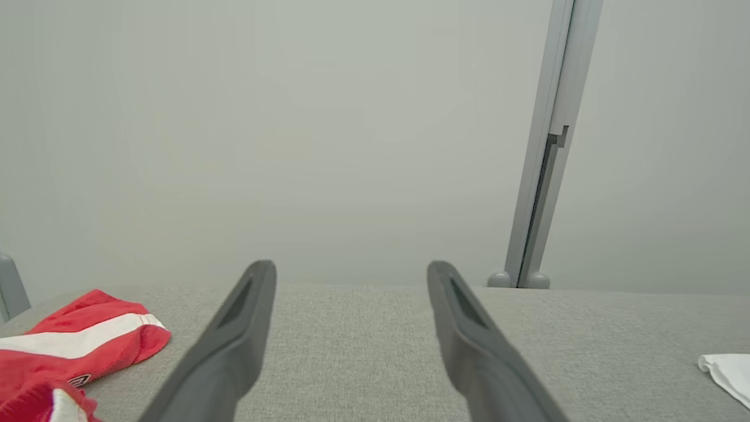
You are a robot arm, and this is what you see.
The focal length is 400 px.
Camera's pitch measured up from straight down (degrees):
73
